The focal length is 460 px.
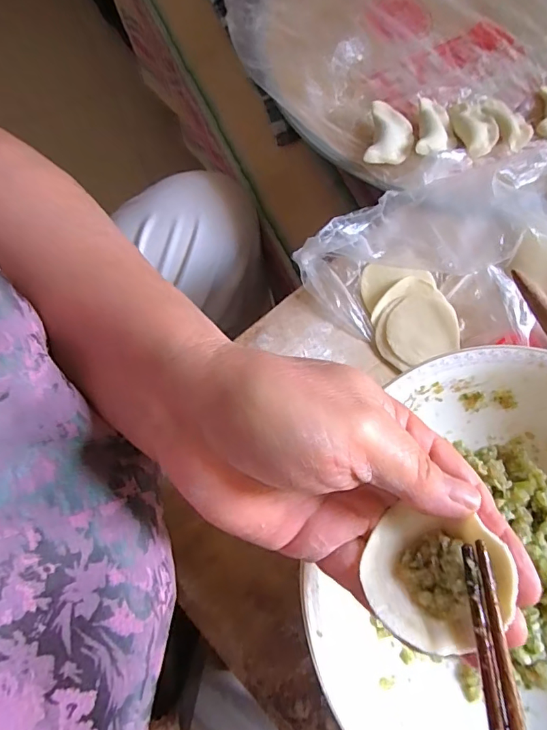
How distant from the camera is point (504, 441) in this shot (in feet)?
0.915

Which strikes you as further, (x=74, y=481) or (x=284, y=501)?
(x=74, y=481)

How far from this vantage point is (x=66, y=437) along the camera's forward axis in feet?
0.645

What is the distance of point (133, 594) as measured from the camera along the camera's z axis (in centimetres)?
18.2

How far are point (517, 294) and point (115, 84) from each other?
5.292 feet

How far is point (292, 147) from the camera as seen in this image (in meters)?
0.485

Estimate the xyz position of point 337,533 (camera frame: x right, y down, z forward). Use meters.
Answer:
(0.026, 0.066, 0.181)

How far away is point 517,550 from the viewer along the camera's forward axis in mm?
163

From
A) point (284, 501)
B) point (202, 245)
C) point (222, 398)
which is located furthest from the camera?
point (202, 245)

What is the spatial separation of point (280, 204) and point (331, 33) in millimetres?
189

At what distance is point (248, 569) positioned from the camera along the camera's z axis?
28.2 centimetres

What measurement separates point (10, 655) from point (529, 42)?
55.6 centimetres

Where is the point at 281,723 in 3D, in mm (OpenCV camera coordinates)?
(7, 196, 262)

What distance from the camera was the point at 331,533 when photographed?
18.1 centimetres

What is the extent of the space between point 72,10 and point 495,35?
1.374 meters

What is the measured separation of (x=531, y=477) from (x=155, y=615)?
21.2cm

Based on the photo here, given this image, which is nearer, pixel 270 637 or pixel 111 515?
pixel 111 515

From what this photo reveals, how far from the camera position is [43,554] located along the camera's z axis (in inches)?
7.10

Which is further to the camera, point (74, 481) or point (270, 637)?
point (270, 637)

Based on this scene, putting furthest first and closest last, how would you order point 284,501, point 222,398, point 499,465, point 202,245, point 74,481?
point 202,245 → point 499,465 → point 74,481 → point 284,501 → point 222,398

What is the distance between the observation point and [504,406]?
26.8 centimetres

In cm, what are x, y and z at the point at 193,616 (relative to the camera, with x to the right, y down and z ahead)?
(-4.3, 14.3, 27.7)

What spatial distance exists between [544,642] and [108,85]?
1.780 metres
